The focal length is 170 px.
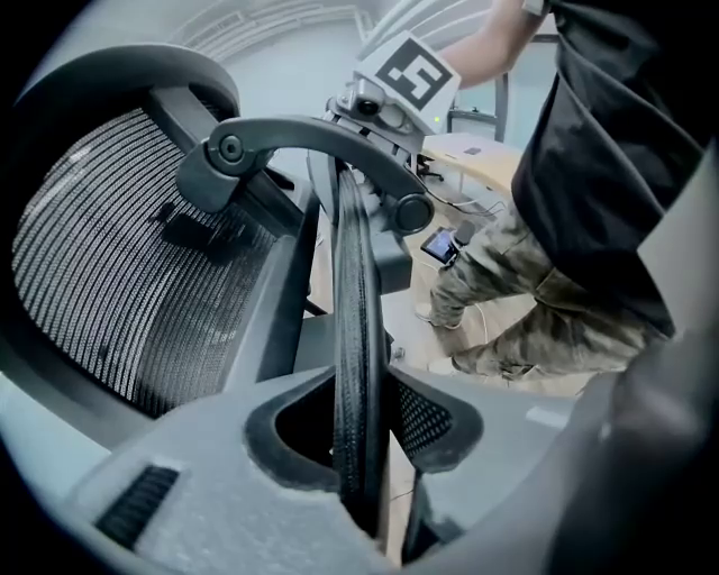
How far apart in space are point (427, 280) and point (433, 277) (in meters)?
0.05

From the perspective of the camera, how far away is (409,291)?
4.124 feet

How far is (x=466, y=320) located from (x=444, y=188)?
6.027 ft

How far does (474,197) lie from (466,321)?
163.4 centimetres

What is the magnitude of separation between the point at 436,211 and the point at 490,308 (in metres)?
1.20

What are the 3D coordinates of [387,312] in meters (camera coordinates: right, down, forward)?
(0.190, 0.212, 1.197)

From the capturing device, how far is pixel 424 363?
3.155 ft

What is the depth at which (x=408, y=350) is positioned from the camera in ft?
3.36

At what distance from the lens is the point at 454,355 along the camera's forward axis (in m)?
0.86

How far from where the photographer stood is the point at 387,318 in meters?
1.17

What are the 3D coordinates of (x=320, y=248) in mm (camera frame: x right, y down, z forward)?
(-432, -378, 1803)

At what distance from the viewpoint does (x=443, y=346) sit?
995 mm

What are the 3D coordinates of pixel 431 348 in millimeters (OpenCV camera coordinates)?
(457, 420, 1002)

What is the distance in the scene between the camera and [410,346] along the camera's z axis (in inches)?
40.80

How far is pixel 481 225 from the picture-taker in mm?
1472

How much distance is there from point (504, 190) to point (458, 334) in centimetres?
88.3

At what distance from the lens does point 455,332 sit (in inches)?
40.30
